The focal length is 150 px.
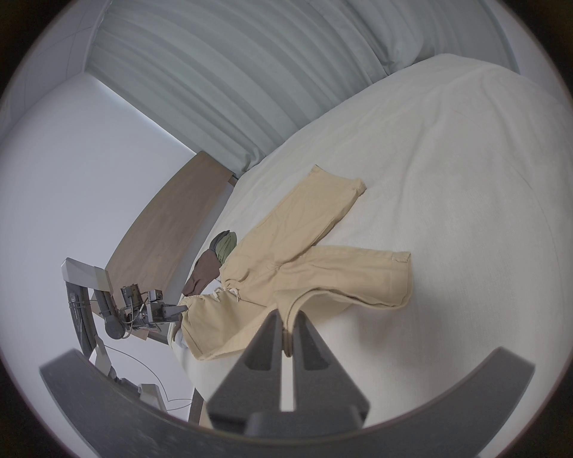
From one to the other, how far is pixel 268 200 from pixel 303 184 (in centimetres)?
19.4

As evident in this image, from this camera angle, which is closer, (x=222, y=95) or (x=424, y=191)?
(x=424, y=191)

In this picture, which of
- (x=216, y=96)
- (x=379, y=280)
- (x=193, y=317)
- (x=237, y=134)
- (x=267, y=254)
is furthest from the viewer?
(x=237, y=134)

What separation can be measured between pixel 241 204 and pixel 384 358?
0.88m

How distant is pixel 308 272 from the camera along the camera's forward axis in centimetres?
27.0

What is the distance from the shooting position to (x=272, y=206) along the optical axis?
548 mm

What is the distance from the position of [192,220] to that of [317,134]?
1014 millimetres

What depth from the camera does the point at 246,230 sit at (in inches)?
23.61

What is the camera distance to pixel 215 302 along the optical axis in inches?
12.29

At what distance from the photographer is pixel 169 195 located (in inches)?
38.44

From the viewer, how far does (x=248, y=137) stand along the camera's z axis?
1146 millimetres

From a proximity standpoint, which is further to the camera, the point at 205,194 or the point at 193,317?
the point at 205,194

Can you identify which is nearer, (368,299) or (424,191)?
(368,299)

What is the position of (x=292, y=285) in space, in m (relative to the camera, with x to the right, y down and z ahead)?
(0.013, 0.106, 0.283)

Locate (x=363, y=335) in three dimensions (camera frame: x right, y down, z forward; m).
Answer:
(0.094, 0.127, 0.153)

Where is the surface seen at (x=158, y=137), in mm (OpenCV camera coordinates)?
(-1177, -841, 1036)

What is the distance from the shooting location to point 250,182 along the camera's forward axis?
102.5 cm

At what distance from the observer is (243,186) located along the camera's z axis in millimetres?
1095

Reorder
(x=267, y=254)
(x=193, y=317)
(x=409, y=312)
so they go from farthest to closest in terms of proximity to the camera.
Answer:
(x=267, y=254) → (x=193, y=317) → (x=409, y=312)

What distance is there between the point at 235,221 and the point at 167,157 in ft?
3.44

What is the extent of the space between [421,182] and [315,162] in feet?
1.26

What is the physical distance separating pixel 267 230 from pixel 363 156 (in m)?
0.33

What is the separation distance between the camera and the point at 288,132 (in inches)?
42.68
